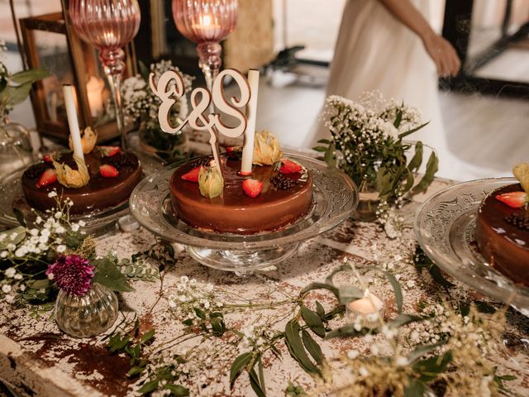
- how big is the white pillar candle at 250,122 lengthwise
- 148 mm.
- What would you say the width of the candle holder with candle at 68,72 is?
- 205 mm.
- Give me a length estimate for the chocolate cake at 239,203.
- 194 mm.
